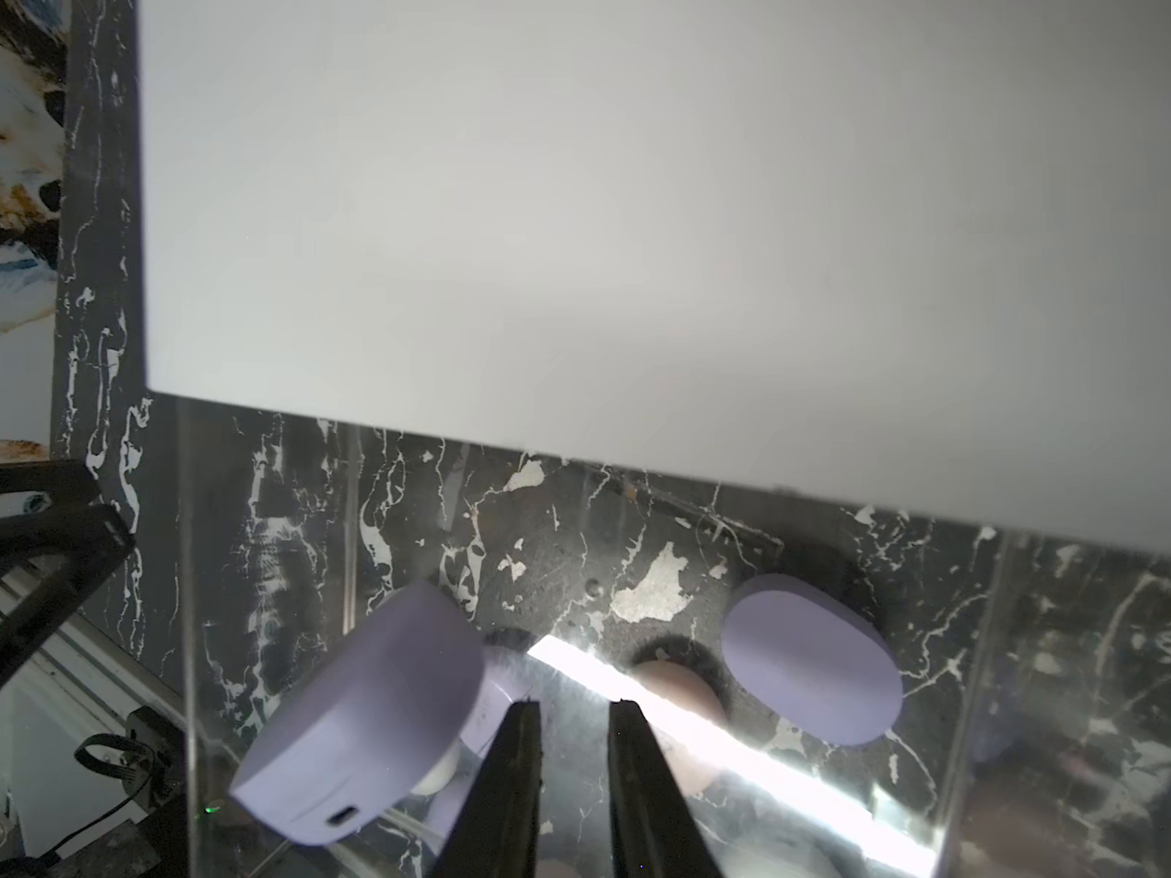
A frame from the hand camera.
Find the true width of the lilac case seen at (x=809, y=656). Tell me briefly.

The breadth of the lilac case seen at (x=809, y=656) is about 42mm.

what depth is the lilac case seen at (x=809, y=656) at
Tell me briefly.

The estimated depth of the lilac case seen at (x=809, y=656) from the camera is 168mm.

